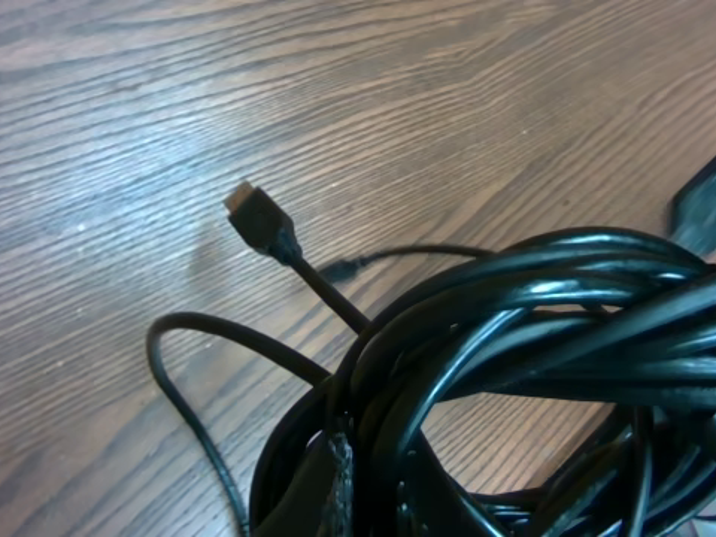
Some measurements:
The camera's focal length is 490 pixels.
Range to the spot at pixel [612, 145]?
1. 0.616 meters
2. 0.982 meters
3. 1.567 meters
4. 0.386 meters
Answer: 4.
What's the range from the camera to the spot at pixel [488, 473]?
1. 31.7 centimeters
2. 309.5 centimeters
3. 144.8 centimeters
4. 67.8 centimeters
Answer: 1.
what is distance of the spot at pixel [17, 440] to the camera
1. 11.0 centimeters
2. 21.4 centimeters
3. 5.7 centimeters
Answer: 2.
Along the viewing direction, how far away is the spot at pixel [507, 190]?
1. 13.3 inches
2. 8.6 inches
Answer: 1.
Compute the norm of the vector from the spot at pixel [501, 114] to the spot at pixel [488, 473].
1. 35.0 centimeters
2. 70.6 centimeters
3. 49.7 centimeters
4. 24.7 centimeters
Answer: 4.
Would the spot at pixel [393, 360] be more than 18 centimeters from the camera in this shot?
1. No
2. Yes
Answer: 1.
